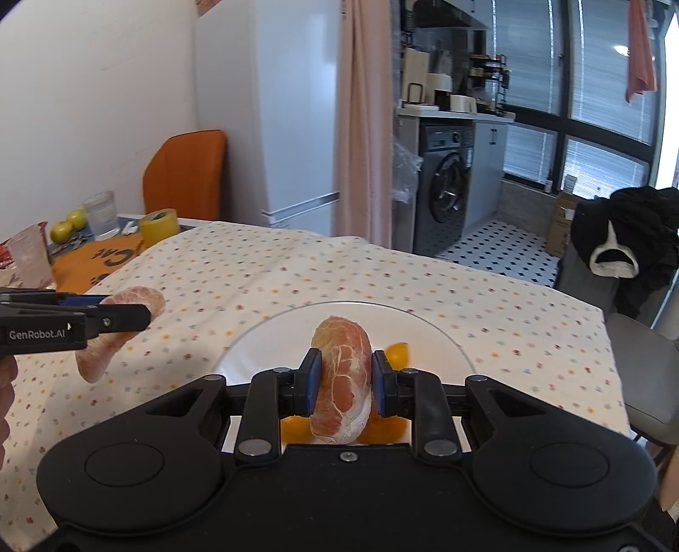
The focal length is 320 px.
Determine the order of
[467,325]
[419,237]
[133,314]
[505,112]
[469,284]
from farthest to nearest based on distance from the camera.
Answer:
[505,112]
[419,237]
[469,284]
[467,325]
[133,314]

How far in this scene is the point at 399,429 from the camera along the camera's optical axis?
0.643 ft

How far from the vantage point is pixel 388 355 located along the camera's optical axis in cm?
26.3

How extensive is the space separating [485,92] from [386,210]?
179.1cm

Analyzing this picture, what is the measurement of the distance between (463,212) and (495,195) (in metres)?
0.593

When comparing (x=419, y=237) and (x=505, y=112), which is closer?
(x=419, y=237)

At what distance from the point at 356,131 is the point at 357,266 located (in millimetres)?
877

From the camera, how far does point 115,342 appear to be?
0.571ft

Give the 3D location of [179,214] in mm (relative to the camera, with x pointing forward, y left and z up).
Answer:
(1126, 680, 269)

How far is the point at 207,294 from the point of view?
1.256 ft

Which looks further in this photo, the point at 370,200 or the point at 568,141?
the point at 568,141

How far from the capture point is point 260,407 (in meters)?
0.073

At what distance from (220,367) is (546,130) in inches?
108.21

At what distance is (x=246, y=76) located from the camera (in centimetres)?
82.3

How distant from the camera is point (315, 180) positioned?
112.9 cm

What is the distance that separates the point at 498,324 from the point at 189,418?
339 mm

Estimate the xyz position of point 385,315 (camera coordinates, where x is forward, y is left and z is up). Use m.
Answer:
(0.294, -0.035, -0.032)

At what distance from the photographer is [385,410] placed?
0.308ft

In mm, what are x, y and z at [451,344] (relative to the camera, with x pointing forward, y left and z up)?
(254, -87, -54)

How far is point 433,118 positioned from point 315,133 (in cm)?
76.9

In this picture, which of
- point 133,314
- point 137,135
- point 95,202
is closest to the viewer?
point 133,314

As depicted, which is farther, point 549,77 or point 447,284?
point 549,77

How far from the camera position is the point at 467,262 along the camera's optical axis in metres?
1.899
